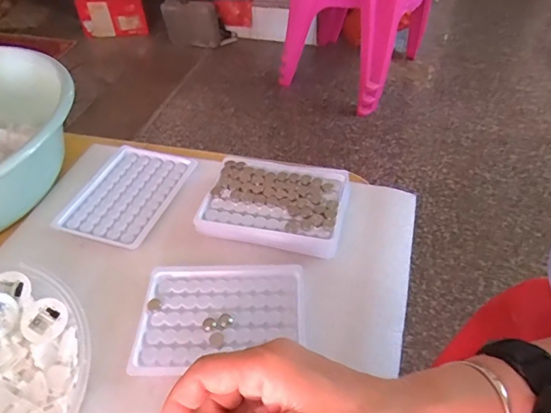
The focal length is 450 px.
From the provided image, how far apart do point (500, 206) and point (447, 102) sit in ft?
2.092

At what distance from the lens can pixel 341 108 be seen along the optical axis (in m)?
1.895

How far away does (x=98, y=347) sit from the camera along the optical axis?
0.355 meters

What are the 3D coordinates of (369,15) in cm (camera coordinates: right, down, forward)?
(32.3, -65.7, 155.3)

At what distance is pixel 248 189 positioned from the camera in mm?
434

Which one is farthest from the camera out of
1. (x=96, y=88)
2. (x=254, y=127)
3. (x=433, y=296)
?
(x=96, y=88)

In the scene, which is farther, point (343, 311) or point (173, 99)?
point (173, 99)

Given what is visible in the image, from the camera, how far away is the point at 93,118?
6.507 ft

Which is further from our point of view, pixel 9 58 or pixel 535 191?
pixel 535 191

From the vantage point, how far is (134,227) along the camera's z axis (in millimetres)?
433

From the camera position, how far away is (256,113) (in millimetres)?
1853

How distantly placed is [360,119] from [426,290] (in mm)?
828

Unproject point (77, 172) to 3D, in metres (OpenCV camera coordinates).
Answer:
(-0.226, -0.039, 0.518)

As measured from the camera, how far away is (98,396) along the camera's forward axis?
0.325 metres

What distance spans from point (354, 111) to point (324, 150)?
0.983ft

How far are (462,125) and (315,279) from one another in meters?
1.597

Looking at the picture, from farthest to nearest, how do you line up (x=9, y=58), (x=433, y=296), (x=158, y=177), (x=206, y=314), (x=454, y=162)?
(x=454, y=162) > (x=433, y=296) > (x=9, y=58) > (x=158, y=177) > (x=206, y=314)

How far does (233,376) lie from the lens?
0.236 meters

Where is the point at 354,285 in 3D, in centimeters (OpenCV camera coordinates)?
(6.6, 6.6, 37.8)

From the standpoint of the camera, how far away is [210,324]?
13.87 inches

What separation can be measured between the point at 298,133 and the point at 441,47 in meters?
1.043

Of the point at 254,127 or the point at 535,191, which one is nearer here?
the point at 535,191

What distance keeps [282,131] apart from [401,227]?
140.3 centimetres
